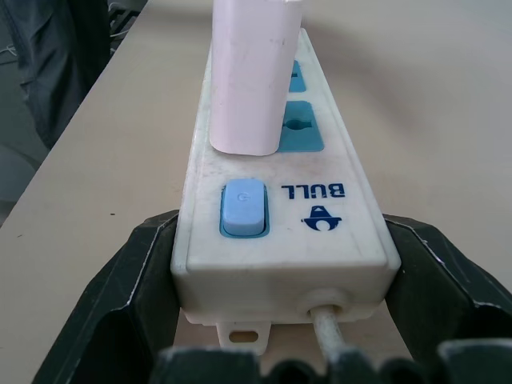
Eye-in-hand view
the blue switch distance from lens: 3.1 inches.
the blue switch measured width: 0.5 inches.
